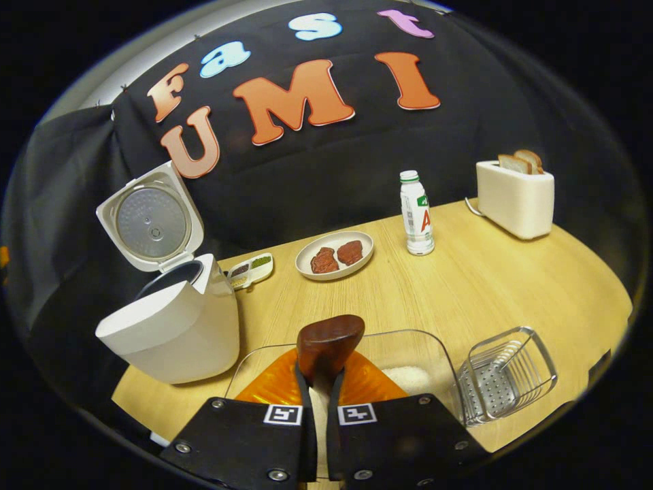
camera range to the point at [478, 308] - 26.1 centimetres
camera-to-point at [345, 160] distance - 66.3 centimetres
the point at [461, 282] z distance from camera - 32.7 centimetres
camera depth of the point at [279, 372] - 9.8 centimetres
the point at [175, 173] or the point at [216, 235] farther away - the point at [216, 235]
